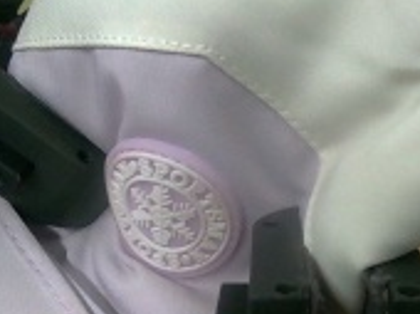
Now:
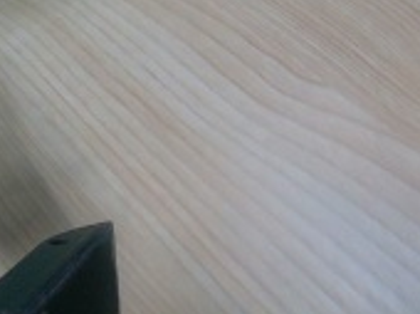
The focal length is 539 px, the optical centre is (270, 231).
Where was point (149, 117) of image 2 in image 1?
out of view
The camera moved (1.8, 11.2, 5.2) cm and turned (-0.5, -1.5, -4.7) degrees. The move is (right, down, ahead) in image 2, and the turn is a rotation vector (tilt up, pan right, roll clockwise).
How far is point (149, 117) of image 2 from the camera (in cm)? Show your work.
Same point in image 1: out of view, so can't triangulate
Estimated depth ≈ 19.0 cm
